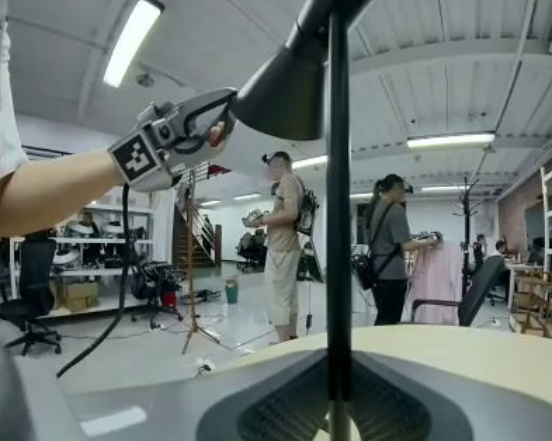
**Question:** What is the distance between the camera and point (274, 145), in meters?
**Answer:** The depth is 4.153 m.

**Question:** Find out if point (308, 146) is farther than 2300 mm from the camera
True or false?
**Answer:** True

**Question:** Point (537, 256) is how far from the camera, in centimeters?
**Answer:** Around 172.5 cm.

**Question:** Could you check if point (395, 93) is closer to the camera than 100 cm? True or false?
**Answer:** False

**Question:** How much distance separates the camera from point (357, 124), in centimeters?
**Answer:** Approximately 311.2 cm.

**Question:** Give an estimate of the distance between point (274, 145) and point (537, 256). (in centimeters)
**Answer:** Around 523.2 cm.

